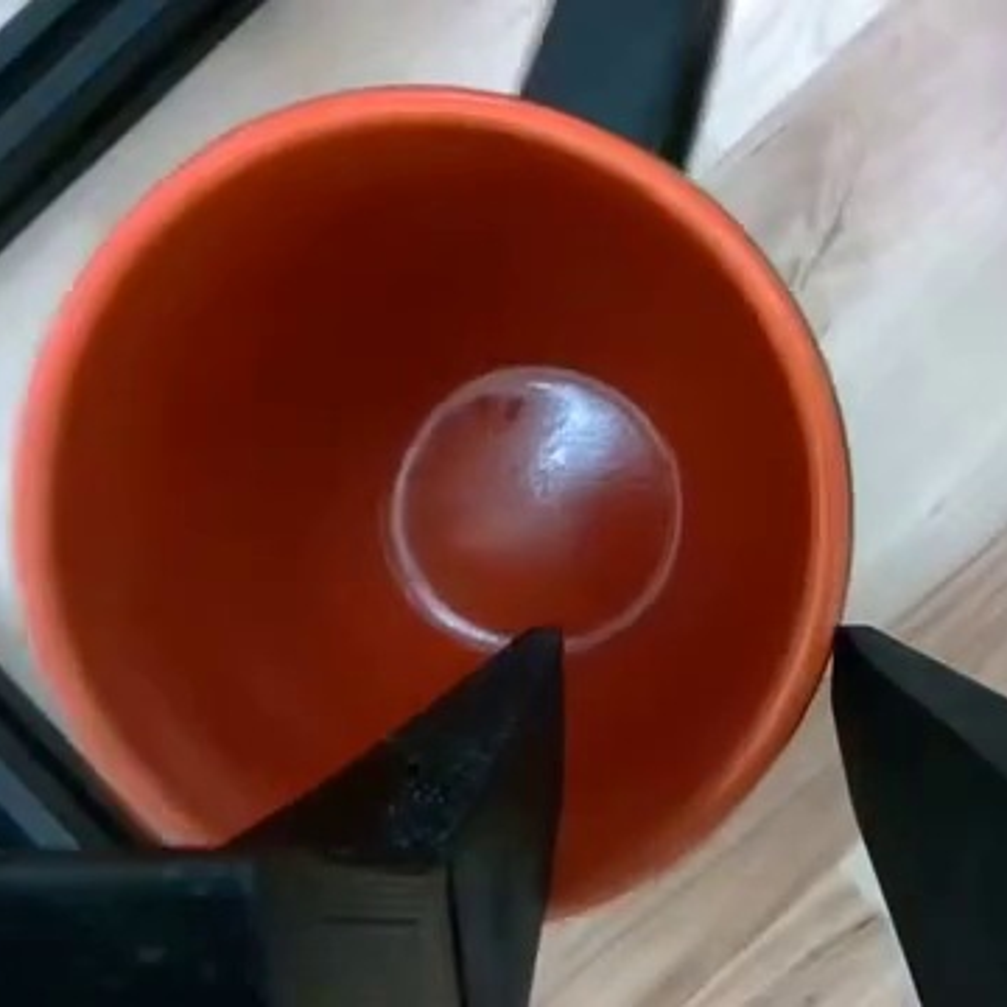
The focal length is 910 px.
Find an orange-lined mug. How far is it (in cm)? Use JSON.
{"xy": [432, 418], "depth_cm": 13.9}
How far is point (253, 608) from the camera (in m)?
0.12
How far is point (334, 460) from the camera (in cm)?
13.2
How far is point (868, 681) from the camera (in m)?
0.09
